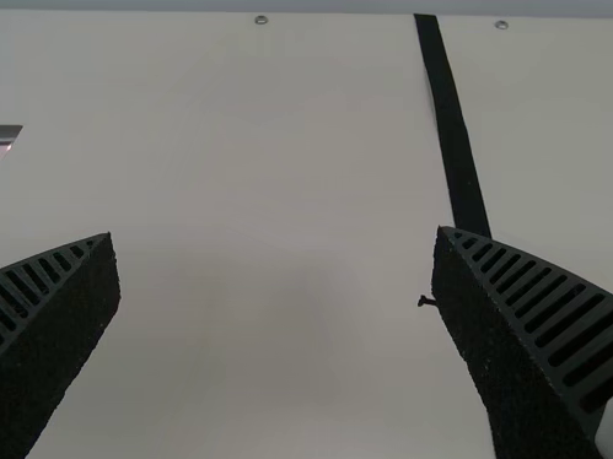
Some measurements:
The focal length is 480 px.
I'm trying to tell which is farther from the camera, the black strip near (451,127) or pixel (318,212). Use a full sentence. Of the black strip near (451,127) and pixel (318,212), the one with the larger depth is the black strip near (451,127).
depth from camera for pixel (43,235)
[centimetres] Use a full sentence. The z-distance from the camera to pixel (43,235) is 34.4 cm.
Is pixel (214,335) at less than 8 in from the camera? No
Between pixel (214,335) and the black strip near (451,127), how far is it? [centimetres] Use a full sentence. The actual distance between the black strip near (451,127) and pixel (214,335) is close to 26.5 cm.
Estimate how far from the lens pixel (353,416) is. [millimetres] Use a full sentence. Looking through the camera, pixel (353,416) is about 263 mm away.
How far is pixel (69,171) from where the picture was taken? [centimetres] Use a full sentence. Pixel (69,171) appears at a camera distance of 38.5 cm.
